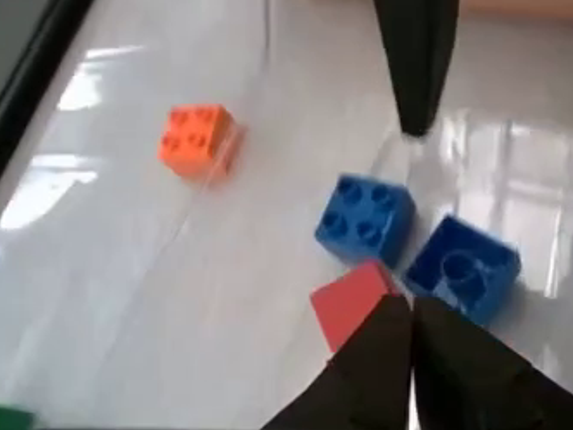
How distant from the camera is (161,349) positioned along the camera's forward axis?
275 millimetres

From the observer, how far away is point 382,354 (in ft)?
0.251

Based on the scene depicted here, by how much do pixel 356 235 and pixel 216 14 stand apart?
21.1 cm

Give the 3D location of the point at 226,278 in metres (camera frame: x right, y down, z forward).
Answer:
(-0.028, 0.031, 0.277)

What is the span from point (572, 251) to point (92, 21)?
1.206 feet

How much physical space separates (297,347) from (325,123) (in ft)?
0.385

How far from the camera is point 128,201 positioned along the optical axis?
0.329 metres

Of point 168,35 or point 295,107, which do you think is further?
point 168,35

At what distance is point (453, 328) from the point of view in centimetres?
8.5

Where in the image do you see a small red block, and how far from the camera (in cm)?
[351, 306], 20.7 cm

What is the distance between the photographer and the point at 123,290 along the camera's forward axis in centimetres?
30.1

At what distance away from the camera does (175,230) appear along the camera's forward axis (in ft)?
1.000

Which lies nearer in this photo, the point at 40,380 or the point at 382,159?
the point at 382,159

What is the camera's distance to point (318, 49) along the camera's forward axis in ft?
1.042

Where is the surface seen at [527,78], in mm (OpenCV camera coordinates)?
(113, -64, 253)

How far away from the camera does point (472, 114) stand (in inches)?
10.10

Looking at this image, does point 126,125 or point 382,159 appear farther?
point 126,125

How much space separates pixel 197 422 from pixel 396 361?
19.8 cm

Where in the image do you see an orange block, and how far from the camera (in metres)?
(201, 139), 0.296 metres
